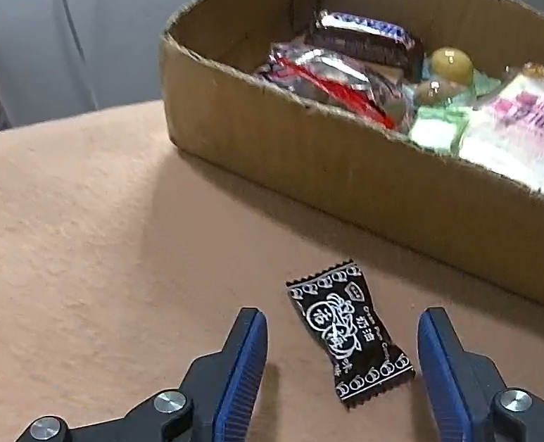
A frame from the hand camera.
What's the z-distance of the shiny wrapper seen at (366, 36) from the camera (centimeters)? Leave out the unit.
23.4

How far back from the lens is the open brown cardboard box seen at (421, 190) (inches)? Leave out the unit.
5.4

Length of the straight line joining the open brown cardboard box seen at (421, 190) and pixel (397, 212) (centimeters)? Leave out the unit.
2.1

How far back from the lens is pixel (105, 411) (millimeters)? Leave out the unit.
132

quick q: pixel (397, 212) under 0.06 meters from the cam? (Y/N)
N

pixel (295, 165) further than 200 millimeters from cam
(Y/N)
N

